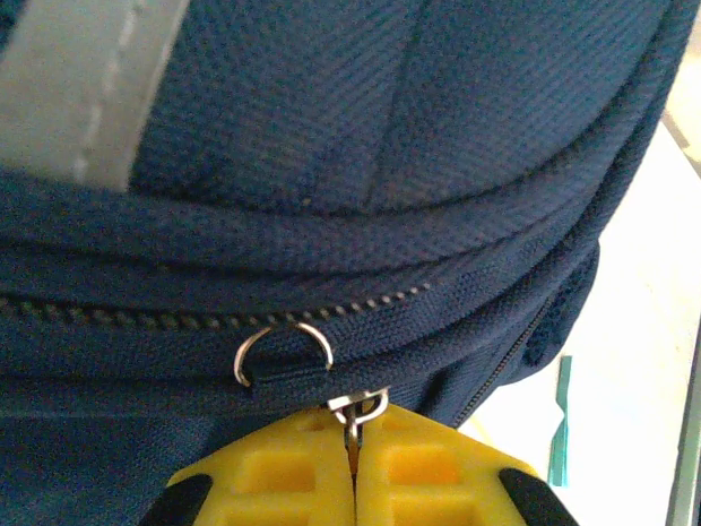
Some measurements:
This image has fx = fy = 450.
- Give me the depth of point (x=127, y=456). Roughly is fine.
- 8 cm.
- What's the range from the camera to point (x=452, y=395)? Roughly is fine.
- 11 cm.
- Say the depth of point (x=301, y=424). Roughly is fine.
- 8 cm.
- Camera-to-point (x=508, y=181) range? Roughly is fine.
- 7 cm.
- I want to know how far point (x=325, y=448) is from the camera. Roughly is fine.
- 7 cm.
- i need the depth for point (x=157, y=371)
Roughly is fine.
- 7 cm.
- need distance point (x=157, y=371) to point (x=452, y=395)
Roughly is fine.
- 7 cm.
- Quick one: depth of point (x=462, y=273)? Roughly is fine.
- 7 cm.
